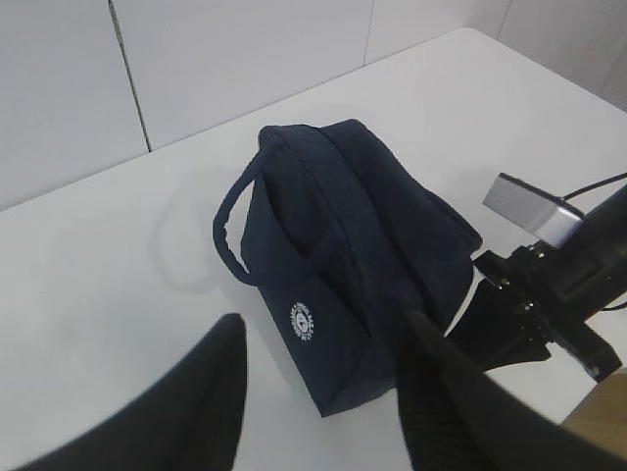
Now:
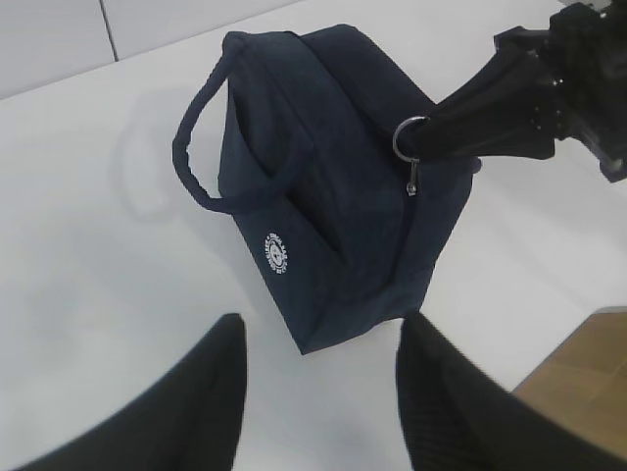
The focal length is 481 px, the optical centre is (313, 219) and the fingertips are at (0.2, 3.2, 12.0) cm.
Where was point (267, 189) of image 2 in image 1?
[301, 267]
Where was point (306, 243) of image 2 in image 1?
[334, 316]
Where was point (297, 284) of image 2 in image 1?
[321, 351]
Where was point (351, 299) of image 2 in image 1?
[372, 372]
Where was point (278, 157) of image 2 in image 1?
[311, 240]
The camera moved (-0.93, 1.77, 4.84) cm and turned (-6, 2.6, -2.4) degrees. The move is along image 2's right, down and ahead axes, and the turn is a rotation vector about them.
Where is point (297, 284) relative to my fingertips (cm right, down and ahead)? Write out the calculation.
Same point in image 1: (321, 351)
Lens distortion: small, but the point shifts too little to triangulate reliably
Estimated depth ≈ 37.2 cm
Right of the camera = (x − centre x) × depth / focal length = (297 − 313) × 37.2 / 481 = -1.2 cm
Down from the camera = (y − centre y) × depth / focal length = (284 − 219) × 37.2 / 481 = 5.0 cm
Offset = (right, down, depth) − fingertips = (-1.2, 5.0, 37.2) − (0.2, 3.2, 12.0) = (-1.4, 1.8, 25.2) cm
Between the fingers? no
